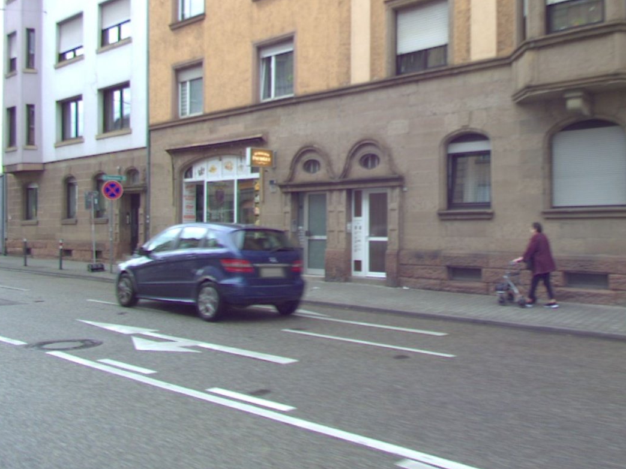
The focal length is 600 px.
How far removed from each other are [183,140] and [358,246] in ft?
26.9

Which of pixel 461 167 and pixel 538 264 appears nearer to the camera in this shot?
pixel 538 264

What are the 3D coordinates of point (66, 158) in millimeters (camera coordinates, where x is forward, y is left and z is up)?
(26165, 10059, 3071)

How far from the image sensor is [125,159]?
23005mm

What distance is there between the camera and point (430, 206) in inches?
534

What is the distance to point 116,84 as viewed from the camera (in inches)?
917

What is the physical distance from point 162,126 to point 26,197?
11.8 metres

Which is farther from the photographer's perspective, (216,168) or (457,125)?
(216,168)

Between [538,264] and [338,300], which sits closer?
[338,300]

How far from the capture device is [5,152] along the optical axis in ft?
94.5

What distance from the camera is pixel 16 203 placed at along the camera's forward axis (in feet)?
98.0

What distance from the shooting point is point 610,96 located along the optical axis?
1067cm

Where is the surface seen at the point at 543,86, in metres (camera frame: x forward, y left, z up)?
(10.85, -4.37, 2.73)

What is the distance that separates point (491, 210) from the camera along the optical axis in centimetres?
1241

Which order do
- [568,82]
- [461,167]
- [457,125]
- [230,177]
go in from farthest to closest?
[230,177], [461,167], [457,125], [568,82]

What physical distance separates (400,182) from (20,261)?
20.2m

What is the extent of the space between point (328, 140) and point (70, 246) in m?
14.6

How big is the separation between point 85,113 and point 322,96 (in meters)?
13.0

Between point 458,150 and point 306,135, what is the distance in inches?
187

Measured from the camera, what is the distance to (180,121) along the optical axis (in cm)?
2040

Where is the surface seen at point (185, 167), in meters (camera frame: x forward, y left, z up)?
(20.57, 4.19, 2.17)

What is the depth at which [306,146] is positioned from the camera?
16.3m

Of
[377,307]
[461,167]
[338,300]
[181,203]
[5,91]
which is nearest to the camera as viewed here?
[338,300]
